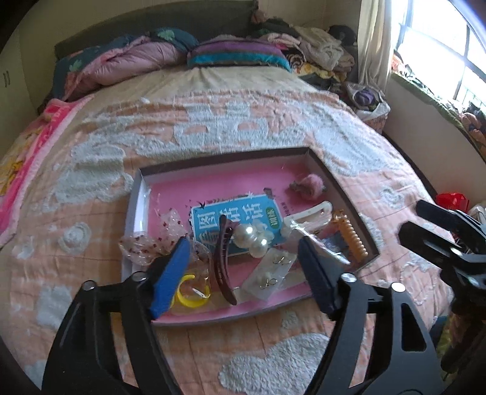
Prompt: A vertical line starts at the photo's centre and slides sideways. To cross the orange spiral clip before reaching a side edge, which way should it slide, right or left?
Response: Right.

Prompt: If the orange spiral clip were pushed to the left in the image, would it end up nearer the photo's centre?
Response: Yes.

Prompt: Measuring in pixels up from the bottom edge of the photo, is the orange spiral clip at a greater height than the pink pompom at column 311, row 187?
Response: No.

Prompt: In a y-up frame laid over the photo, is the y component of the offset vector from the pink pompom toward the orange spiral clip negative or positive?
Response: Negative.

